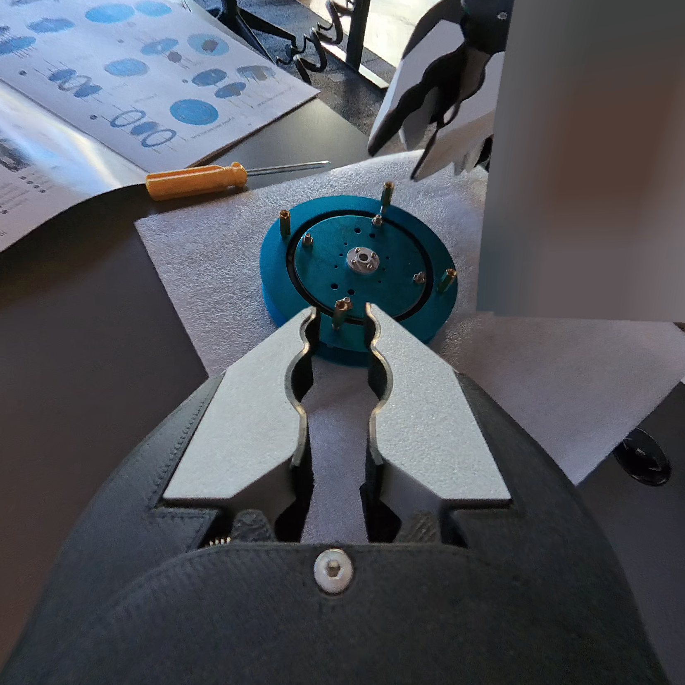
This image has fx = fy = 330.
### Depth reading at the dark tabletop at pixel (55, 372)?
17.1 cm.

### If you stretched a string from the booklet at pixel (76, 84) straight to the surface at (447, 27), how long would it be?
30.3 cm.

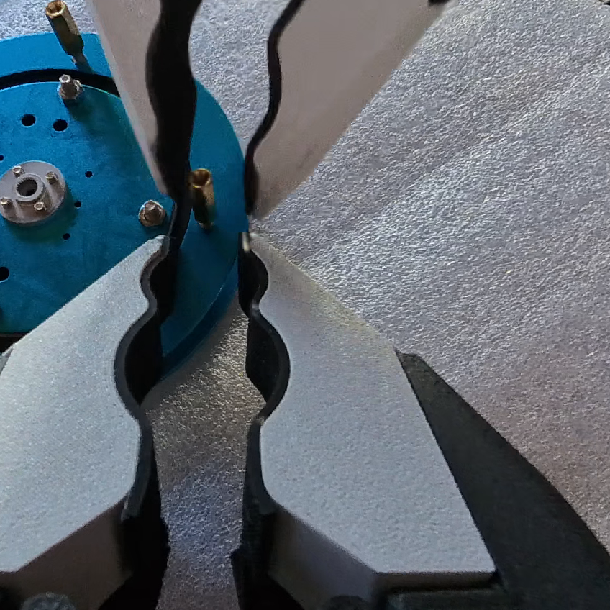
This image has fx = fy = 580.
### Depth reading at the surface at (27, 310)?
13.9 cm.

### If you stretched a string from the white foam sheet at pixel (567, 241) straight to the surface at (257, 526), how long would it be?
13.9 cm.

